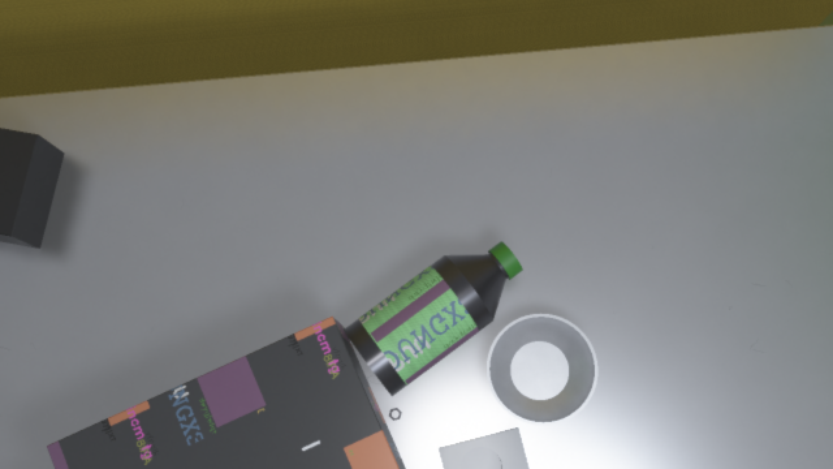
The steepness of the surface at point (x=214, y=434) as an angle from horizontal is 0 deg.
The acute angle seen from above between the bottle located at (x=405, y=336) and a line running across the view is 37 deg.
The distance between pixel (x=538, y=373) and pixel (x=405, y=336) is 13 cm.
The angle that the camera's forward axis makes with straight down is 11 deg.
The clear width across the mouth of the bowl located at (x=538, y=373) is 9 cm.
